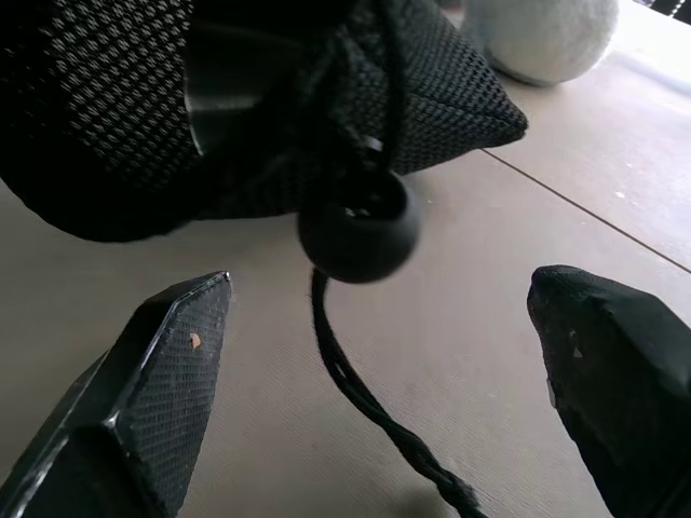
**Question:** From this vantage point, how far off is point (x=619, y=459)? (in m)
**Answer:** 0.065

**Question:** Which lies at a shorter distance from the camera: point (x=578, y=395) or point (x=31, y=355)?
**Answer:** point (x=578, y=395)

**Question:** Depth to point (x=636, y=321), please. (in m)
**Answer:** 0.065

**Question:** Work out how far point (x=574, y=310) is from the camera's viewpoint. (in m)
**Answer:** 0.076

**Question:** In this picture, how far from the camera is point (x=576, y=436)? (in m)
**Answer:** 0.076

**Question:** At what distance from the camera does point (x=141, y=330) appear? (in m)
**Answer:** 0.068

